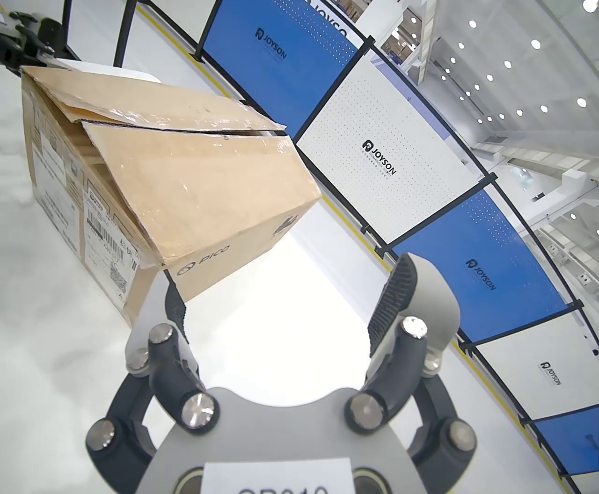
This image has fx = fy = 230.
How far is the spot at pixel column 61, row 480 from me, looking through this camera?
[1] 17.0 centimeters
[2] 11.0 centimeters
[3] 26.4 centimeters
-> [1] 17.0 centimeters
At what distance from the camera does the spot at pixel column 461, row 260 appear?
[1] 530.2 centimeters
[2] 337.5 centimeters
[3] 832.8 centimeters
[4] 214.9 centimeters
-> [4] 214.9 centimeters
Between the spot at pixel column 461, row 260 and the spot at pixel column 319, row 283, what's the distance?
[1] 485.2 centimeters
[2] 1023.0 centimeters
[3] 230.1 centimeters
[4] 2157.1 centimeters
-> [3] 230.1 centimeters
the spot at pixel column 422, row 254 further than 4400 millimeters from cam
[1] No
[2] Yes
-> [1] No
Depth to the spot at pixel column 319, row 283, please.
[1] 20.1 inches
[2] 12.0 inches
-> [1] 20.1 inches
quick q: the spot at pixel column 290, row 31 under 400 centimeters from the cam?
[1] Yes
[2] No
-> [1] Yes
